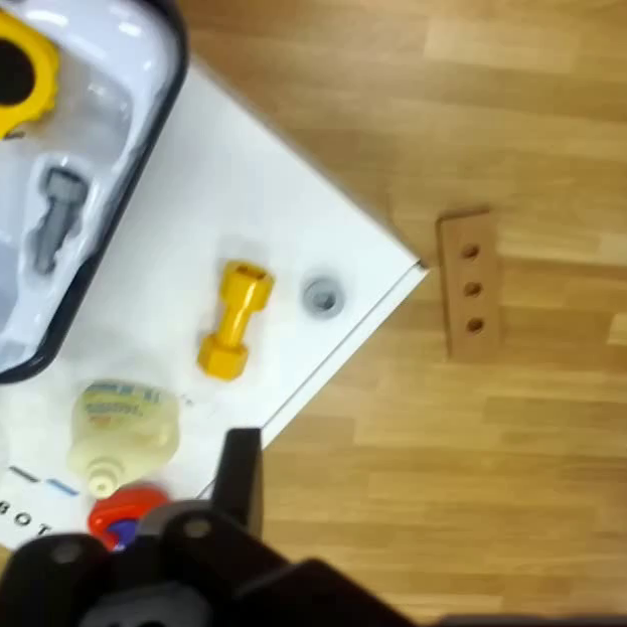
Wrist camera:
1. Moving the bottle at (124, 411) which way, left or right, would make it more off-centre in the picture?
Left
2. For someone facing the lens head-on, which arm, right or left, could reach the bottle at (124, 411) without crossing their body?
Right
